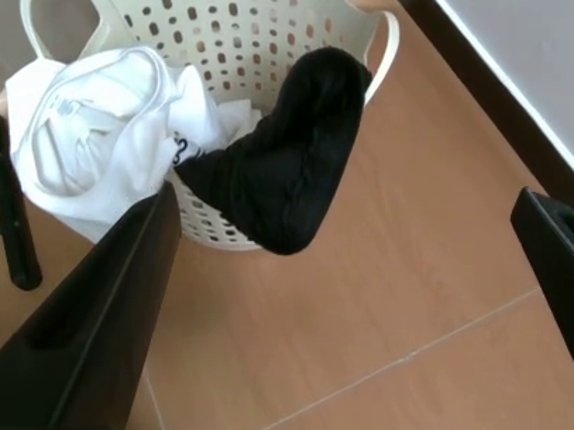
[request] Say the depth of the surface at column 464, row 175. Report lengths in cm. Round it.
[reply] 91 centimetres.
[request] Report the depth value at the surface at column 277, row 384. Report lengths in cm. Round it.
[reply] 74 centimetres.
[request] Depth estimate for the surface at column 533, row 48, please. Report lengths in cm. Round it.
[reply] 81 centimetres.
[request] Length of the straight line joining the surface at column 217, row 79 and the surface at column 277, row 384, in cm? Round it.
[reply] 56 centimetres.
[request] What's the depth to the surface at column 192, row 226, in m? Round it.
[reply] 0.74 metres.
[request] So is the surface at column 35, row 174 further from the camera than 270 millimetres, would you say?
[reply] Yep.
